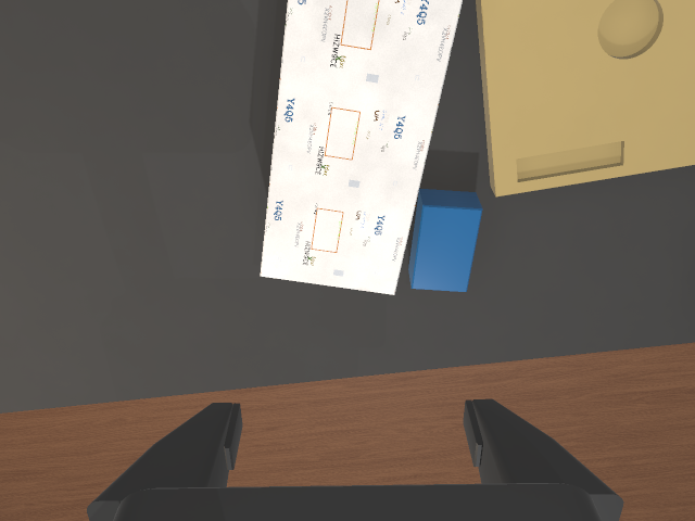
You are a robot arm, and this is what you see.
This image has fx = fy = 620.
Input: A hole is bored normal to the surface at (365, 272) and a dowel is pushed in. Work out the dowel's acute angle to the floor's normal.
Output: 0 deg
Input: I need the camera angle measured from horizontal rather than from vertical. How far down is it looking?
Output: 60 deg
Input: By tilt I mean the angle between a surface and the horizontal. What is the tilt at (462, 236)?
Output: 0 deg
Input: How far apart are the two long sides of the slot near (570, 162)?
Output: 2.0 cm
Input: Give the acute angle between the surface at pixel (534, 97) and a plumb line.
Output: 90 deg
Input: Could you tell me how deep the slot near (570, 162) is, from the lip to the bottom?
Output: 0.6 cm
